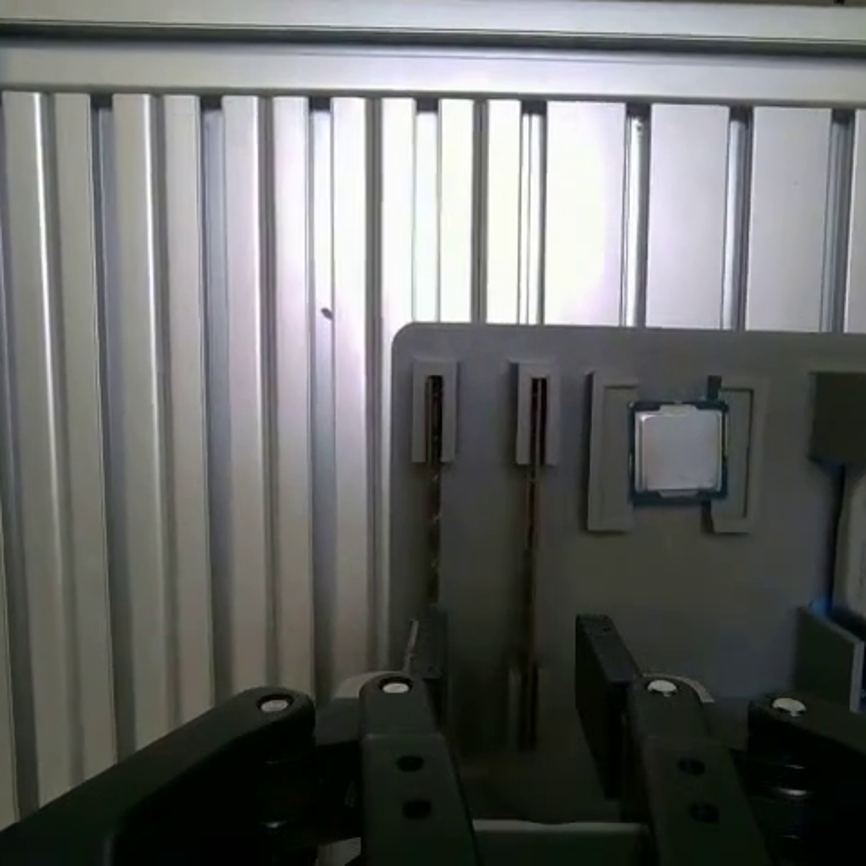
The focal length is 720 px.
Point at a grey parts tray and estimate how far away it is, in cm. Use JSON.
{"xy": [702, 585], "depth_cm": 27.6}
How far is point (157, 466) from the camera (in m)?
0.273
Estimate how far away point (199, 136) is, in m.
0.263
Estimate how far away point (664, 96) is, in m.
0.265
